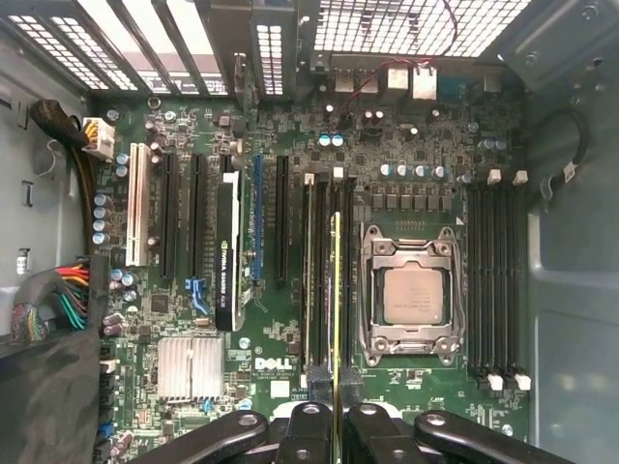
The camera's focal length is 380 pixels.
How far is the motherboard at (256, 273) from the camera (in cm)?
27.8
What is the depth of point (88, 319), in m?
0.249
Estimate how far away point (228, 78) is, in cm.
24.9
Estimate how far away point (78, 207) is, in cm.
26.5
